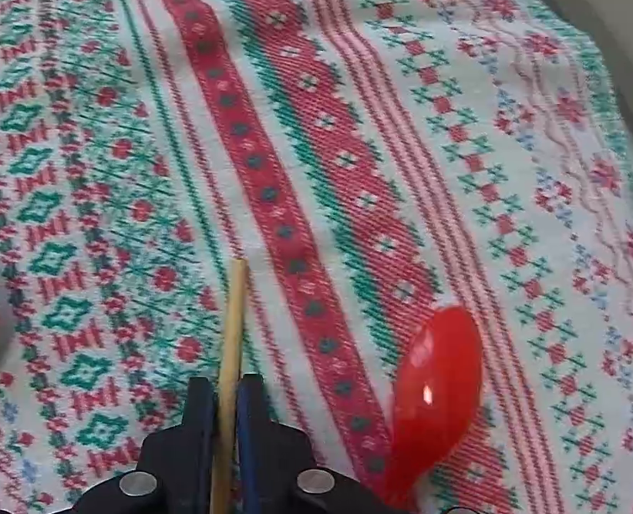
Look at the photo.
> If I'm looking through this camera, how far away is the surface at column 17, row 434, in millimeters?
Depth: 122 millimeters.
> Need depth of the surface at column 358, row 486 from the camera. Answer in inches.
I'd say 3.1 inches.
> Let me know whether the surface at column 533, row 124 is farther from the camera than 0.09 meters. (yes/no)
yes
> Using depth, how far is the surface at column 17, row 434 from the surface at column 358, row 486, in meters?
About 0.113 meters, straight-line.
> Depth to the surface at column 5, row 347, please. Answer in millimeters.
Maybe 129 millimeters.
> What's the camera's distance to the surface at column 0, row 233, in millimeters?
Around 138 millimeters.
